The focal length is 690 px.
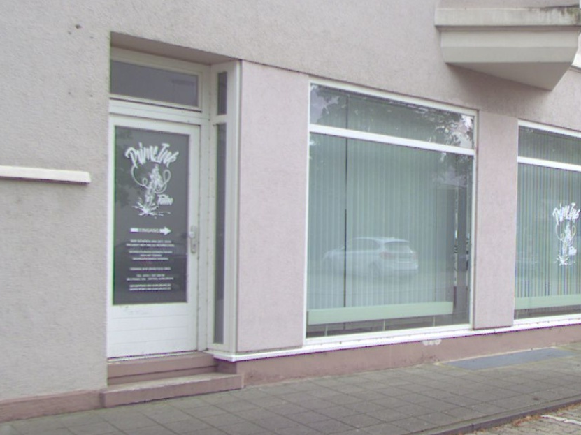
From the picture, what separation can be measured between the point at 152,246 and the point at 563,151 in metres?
6.52

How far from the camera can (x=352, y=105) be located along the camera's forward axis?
25.5 feet

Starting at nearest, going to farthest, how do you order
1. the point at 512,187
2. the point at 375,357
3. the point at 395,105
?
the point at 375,357 < the point at 395,105 < the point at 512,187

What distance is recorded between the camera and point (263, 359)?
6621 mm

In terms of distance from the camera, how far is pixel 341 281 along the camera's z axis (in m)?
7.63

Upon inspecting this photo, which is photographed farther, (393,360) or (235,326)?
(393,360)

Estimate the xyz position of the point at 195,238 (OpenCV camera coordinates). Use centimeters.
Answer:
(-88, 20, 669)

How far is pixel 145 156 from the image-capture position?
645cm

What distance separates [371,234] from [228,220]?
79.3 inches

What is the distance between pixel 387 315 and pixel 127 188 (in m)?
3.17

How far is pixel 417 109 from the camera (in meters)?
8.37

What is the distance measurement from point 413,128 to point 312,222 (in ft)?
6.07

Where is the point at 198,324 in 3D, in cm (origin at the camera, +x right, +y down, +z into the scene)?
(-87, 98, 671)

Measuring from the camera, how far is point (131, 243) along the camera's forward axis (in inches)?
251

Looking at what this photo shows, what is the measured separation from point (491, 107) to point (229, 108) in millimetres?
3618

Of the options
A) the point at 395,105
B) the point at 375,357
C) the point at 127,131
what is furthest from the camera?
the point at 395,105

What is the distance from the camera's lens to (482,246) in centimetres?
843

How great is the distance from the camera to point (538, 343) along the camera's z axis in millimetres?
8996

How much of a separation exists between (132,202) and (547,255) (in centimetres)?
618

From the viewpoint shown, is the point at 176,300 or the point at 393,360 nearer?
the point at 176,300

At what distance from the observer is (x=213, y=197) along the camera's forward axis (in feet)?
22.1

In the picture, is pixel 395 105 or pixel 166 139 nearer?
pixel 166 139

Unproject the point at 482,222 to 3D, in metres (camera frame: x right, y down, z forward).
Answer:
(2.38, 0.05, 8.43)
